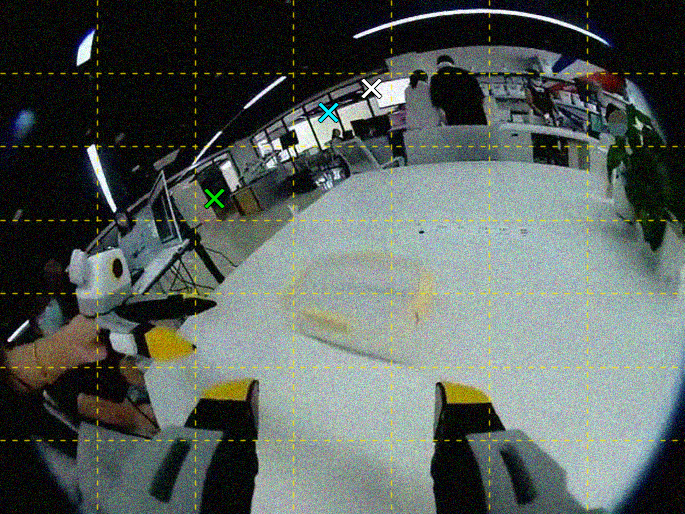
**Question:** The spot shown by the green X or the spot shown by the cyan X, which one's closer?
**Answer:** the spot shown by the cyan X

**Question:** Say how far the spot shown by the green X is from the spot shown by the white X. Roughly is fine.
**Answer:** 4.6m

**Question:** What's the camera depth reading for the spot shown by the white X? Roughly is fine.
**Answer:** 1.9m

